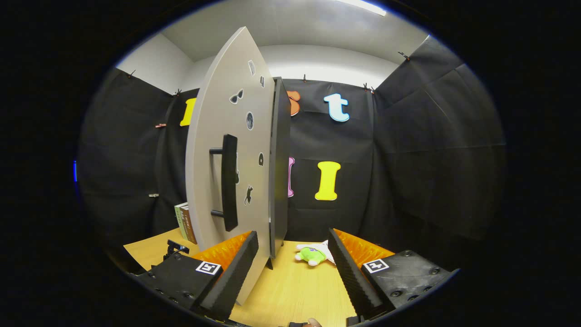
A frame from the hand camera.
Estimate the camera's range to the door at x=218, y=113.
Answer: 17.3 centimetres
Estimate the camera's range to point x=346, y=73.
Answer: 93.5 centimetres
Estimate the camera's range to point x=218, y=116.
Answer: 17.5 centimetres
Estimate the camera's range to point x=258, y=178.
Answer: 36.0 centimetres
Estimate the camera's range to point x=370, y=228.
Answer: 82.8 centimetres
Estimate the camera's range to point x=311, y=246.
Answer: 58.9 centimetres
